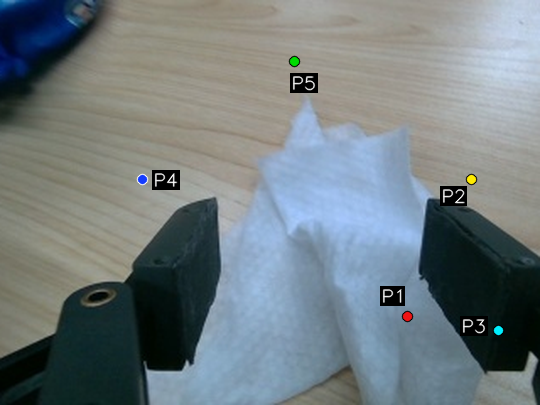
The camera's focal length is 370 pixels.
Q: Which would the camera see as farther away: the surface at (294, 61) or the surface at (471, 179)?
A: The surface at (294, 61) is the farther one.
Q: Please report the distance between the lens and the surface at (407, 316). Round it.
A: Close to 12 cm.
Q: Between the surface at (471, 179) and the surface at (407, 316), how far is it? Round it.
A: I'd say 6 cm.
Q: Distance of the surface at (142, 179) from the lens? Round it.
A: 17 cm from the camera.
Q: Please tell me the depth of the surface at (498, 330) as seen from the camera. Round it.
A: 7 cm from the camera.
